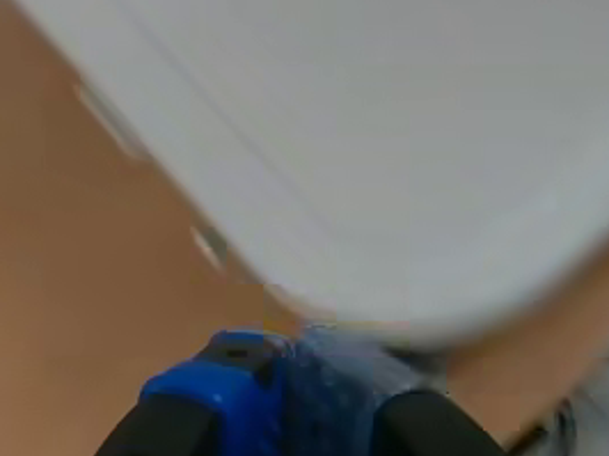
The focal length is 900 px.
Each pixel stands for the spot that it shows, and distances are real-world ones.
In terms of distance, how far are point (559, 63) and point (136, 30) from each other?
11.6 cm

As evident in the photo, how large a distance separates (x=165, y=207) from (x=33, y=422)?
139 millimetres

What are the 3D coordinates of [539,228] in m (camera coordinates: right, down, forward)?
(0.059, 0.001, 0.240)

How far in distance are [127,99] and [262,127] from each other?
41mm

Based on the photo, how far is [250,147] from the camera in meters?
0.252

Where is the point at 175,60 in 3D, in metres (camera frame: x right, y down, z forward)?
(-0.037, -0.047, 0.261)

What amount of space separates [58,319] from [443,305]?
29.9 cm

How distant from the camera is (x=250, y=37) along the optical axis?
0.854ft

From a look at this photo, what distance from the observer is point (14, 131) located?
517 mm

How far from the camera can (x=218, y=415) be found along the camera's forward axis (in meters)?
0.104

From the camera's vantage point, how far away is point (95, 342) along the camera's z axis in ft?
1.574

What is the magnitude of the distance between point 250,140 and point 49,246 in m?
0.279

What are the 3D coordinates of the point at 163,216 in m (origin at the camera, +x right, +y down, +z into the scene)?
(-0.078, -0.006, 0.494)

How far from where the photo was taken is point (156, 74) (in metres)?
0.261

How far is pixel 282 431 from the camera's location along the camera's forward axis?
0.128 metres

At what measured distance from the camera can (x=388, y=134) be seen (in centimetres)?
24.7

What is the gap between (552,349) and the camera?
443mm

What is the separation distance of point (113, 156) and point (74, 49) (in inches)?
9.54
